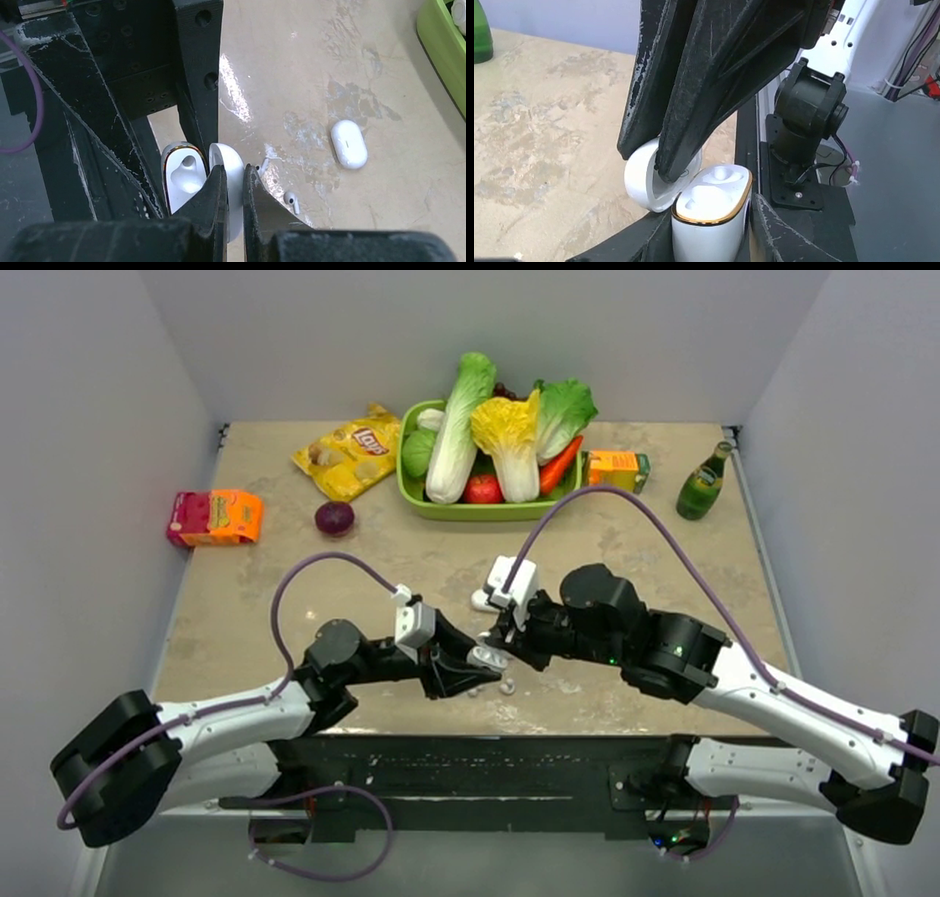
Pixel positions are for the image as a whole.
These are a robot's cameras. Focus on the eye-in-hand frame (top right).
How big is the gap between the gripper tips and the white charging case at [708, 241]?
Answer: 1.8 inches
